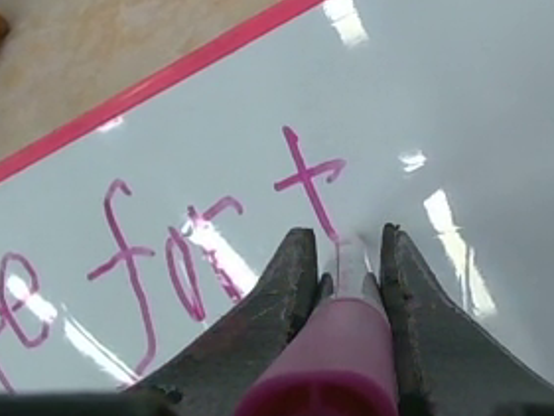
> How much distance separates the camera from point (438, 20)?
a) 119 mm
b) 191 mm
b) 191 mm
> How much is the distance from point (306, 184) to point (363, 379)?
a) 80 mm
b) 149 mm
b) 149 mm
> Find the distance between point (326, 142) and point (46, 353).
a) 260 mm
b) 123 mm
b) 123 mm
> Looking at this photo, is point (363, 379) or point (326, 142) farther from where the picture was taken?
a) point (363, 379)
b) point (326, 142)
b) point (326, 142)
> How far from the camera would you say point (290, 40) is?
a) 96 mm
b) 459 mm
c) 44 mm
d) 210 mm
d) 210 mm
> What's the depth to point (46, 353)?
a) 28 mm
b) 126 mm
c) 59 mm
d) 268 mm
d) 268 mm
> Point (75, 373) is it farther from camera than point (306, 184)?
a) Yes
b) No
a) Yes
